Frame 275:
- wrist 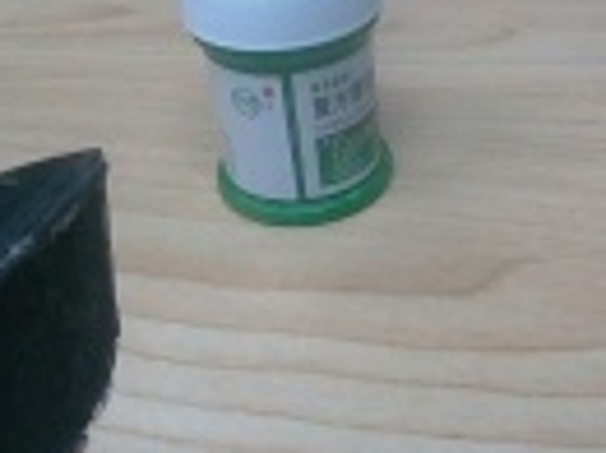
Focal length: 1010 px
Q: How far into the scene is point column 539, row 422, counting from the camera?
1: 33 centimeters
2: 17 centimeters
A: 2
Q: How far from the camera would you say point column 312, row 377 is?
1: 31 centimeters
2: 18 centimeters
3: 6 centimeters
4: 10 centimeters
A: 2
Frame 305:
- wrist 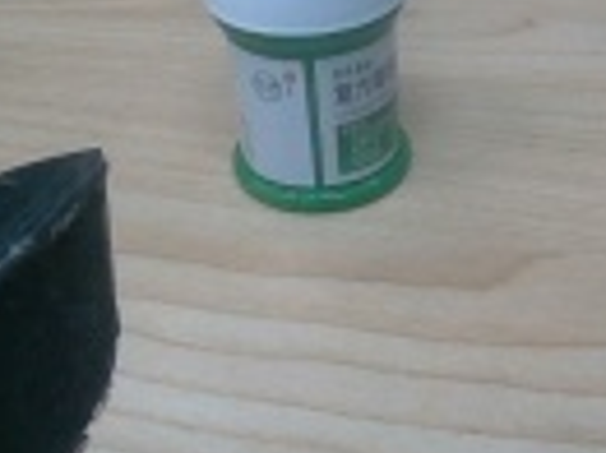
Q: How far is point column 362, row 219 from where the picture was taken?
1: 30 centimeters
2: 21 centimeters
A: 2
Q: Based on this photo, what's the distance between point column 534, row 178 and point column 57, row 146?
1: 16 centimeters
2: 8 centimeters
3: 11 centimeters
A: 3
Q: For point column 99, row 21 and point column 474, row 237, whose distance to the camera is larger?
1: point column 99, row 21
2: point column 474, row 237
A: 1
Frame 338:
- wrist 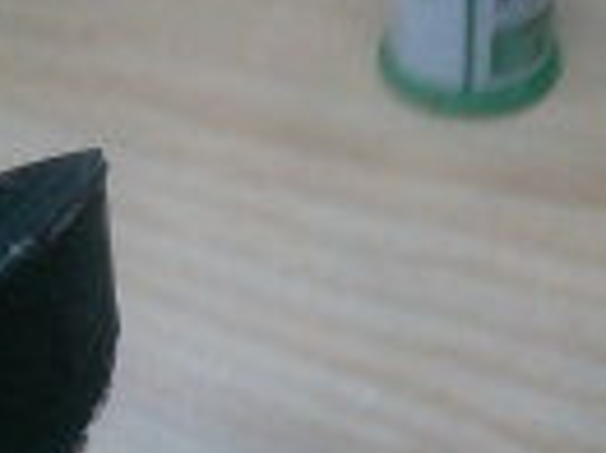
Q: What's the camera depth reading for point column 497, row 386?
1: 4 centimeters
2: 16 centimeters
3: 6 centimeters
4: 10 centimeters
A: 2
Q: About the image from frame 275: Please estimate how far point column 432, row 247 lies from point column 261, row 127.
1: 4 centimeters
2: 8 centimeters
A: 1
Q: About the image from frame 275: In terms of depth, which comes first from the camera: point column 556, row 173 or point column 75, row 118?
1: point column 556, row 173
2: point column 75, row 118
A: 1
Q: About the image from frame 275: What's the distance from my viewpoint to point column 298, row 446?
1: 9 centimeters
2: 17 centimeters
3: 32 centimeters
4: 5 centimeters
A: 2
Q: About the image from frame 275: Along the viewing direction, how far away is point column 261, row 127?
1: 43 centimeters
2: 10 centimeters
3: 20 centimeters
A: 3
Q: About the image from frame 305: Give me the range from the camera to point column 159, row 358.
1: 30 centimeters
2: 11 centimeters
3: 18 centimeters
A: 3
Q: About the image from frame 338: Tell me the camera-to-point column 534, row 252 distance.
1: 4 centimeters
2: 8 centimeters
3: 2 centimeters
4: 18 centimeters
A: 4
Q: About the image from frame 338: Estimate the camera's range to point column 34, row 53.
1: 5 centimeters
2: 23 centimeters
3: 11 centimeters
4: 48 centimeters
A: 2
